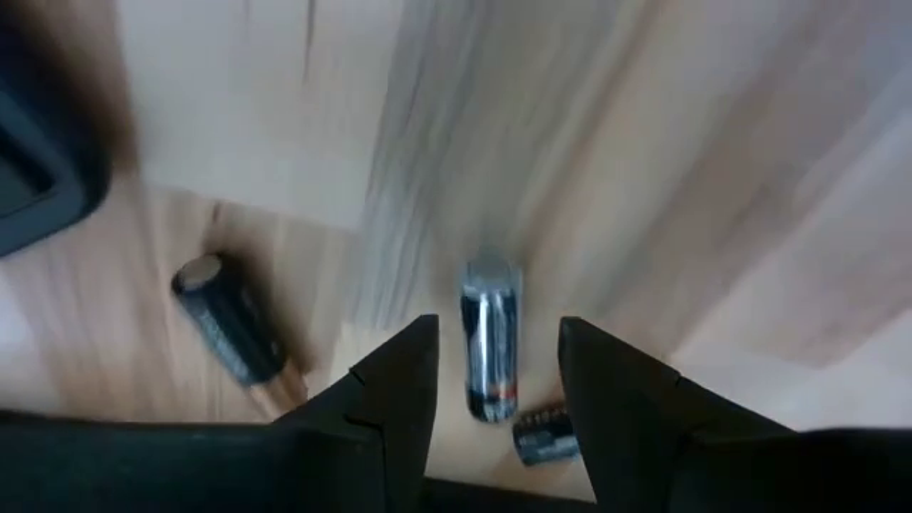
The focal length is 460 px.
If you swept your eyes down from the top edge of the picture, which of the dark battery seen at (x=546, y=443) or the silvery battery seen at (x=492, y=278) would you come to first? the silvery battery
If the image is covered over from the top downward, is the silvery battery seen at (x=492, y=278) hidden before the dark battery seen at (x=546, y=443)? yes
